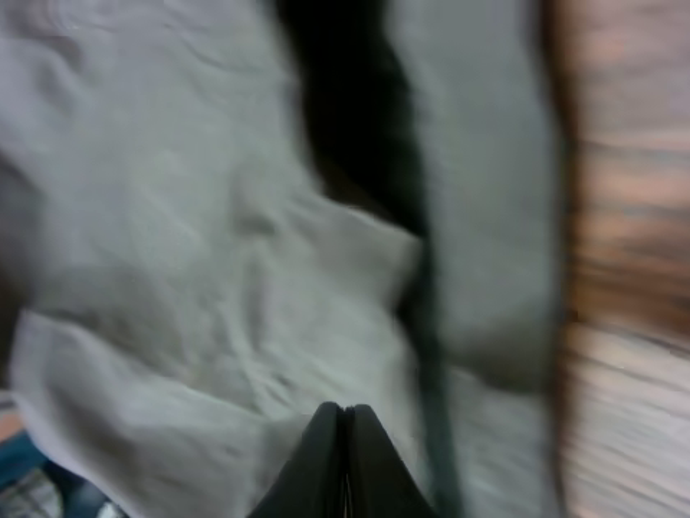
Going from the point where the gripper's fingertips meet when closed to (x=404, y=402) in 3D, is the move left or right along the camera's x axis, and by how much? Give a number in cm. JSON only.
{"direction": "right", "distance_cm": 1.8}

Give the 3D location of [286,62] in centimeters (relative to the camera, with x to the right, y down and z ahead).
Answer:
(-1.5, -5.2, 12.3)

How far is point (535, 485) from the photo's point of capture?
0.118m

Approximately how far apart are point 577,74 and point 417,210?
0.044 metres

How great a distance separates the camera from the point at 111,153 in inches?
8.09

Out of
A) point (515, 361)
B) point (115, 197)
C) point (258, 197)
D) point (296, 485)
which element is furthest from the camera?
point (115, 197)

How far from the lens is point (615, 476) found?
0.336ft

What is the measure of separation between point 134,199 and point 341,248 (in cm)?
11.9

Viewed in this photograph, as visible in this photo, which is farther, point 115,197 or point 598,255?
point 115,197

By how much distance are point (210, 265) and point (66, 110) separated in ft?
0.384

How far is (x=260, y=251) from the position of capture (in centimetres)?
15.1

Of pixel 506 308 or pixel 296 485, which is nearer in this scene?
pixel 296 485

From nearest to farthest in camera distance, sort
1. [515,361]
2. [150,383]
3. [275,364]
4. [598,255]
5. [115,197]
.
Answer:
[598,255] → [515,361] → [275,364] → [115,197] → [150,383]

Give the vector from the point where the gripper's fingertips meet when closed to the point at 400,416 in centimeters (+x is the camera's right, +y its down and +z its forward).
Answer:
(1.7, 1.2, 4.3)

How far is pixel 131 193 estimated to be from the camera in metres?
0.203

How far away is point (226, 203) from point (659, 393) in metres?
0.129

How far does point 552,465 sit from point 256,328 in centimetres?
10.1

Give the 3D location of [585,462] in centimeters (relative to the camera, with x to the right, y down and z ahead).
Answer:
(5.5, 4.7, 10.6)

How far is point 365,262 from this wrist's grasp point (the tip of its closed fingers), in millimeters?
46

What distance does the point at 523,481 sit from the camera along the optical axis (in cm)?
12.0

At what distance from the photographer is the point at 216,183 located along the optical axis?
0.158 m

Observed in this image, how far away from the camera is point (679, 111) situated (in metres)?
0.073

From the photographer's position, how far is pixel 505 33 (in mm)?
85

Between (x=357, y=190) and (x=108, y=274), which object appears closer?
(x=357, y=190)

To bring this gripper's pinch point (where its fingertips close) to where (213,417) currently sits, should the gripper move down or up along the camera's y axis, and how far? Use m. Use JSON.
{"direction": "down", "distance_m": 0.038}

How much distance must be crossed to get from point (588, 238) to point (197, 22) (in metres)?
0.125

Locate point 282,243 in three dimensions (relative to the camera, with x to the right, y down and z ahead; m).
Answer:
(-0.019, -0.005, 0.143)
